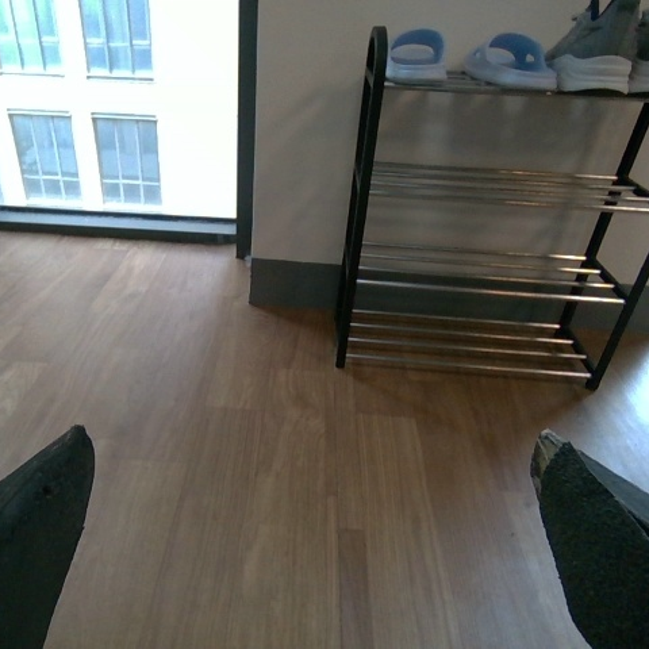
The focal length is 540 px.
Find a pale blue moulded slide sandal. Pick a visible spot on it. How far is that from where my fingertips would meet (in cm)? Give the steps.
Where the fingertips would meet: pixel (305, 446), depth ≈ 10.2 cm
Pale blue moulded slide sandal: pixel (510, 61), depth ≈ 89.4 cm
Ahead = object depth - fingertip depth = 89.4 - 10.2 = 79.2 cm
Right of the fingertips ≈ 41.3 cm
Down from the fingertips ≈ -47.5 cm
Total distance = √(ahead² + right² + down²) = √(79.2² + 41.3² + (-47.5)²) = 101.2 cm
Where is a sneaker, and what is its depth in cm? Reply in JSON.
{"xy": [591, 60], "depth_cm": 77.2}
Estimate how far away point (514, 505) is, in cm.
81.7
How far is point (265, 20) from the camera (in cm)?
98.9
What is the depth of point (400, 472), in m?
0.868
